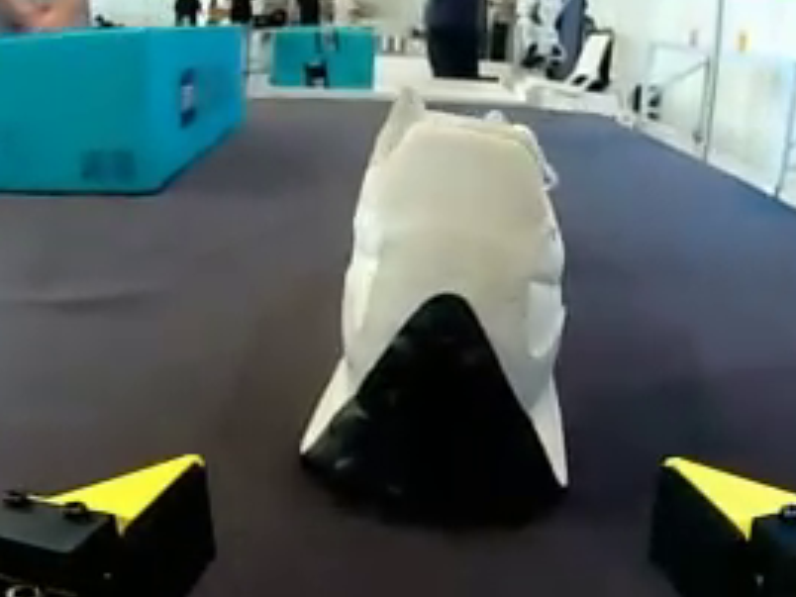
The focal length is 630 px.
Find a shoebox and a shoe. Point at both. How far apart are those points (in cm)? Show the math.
Shoebox: pixel (307, 54), depth: about 162.6 cm
Shoe: pixel (432, 426), depth: about 17.3 cm
Offset across the image: about 63.6 cm
Depth offset = 162.6 - 17.3 = 145.3 cm
Total distance = sqrt(offset across the image^2 + depth offset^2) = sqrt(63.6^2 + 145.3^2) = 158.6 cm
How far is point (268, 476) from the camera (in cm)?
19.8
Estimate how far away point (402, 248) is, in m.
0.17
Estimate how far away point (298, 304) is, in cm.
32.6
